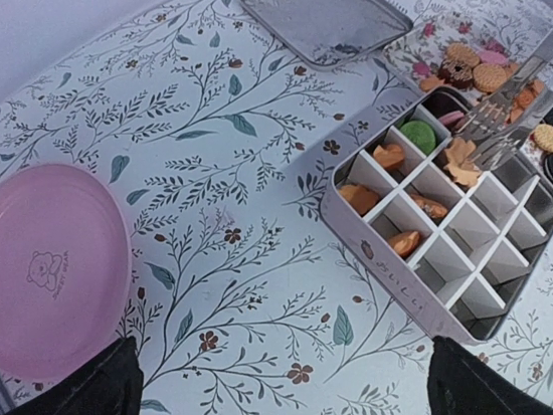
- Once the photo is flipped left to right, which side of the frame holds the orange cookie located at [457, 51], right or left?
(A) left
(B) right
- (A) left
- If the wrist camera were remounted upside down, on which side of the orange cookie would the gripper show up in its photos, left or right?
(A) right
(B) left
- (A) right
